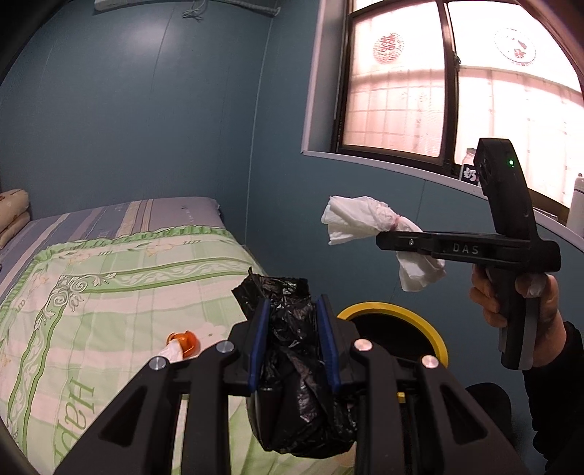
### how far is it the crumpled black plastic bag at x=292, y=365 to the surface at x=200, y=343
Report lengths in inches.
Roughly 14.5 inches.

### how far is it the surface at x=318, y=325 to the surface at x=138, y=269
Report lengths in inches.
Roughly 26.0 inches.

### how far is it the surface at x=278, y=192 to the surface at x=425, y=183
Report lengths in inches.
Roughly 36.8 inches.

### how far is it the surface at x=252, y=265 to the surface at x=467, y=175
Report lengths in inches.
Roughly 27.1 inches.

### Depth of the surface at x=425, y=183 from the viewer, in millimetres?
Roughly 505 millimetres.

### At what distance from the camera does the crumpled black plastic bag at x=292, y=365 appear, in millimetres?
Roughly 89 millimetres.

